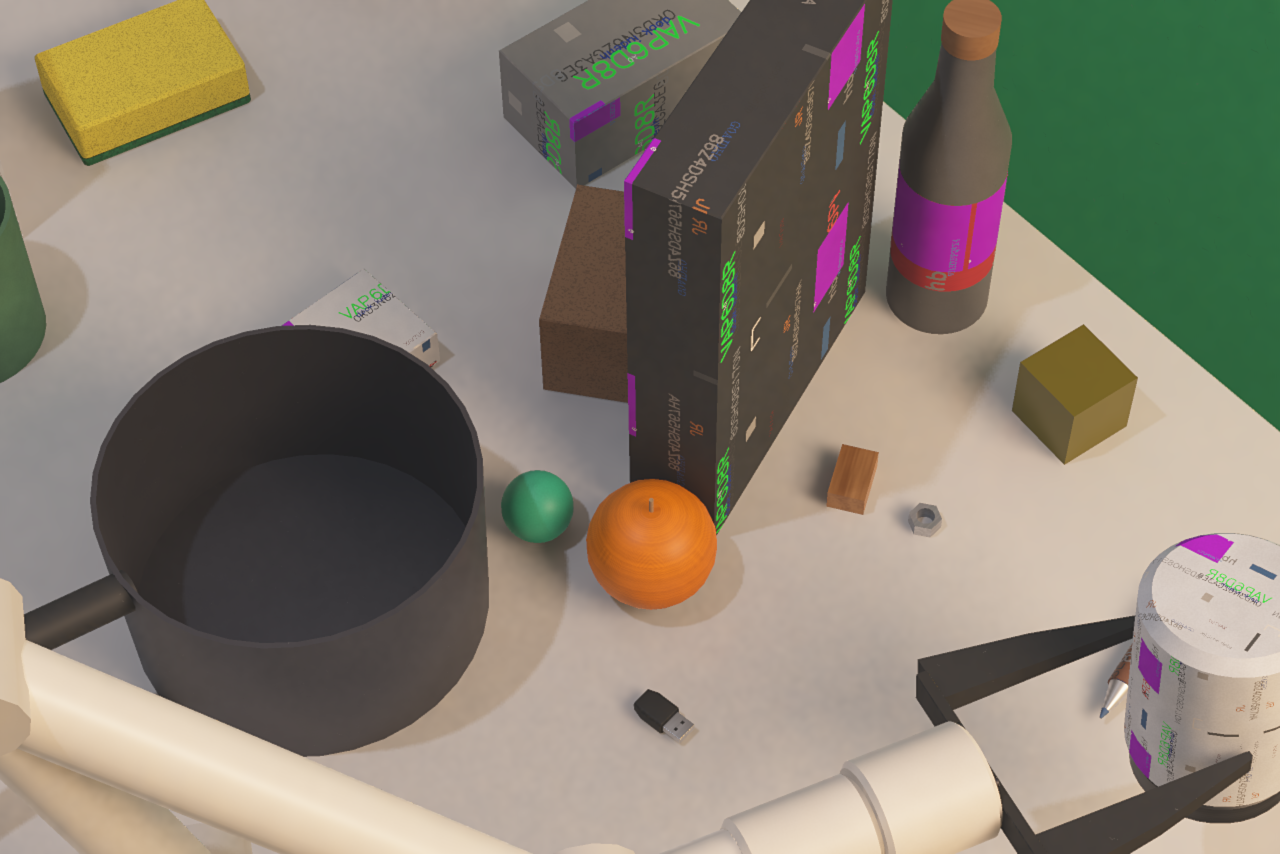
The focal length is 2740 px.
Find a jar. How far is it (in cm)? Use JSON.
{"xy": [1208, 670], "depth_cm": 120.4}
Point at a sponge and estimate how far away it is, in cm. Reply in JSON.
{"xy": [142, 79], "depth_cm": 166.9}
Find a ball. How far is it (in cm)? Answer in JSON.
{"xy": [537, 506], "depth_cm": 148.2}
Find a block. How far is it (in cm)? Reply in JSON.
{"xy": [1074, 394], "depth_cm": 151.0}
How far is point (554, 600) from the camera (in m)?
1.490
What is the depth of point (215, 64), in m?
1.675
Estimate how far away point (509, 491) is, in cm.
149.1
